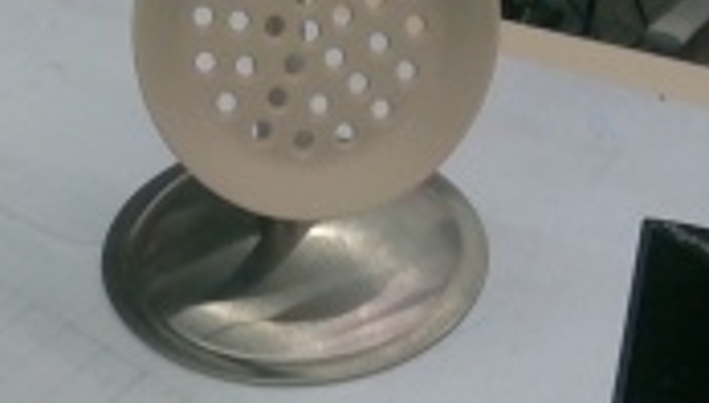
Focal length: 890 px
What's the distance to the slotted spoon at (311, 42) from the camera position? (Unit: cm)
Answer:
Depth: 24.6 cm.
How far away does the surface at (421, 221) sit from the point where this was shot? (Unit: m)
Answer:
It's about 0.353 m away.
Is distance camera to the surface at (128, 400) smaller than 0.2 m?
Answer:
No
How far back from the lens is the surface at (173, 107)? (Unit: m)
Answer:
Somewhere near 0.242 m.
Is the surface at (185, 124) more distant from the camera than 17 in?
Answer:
No
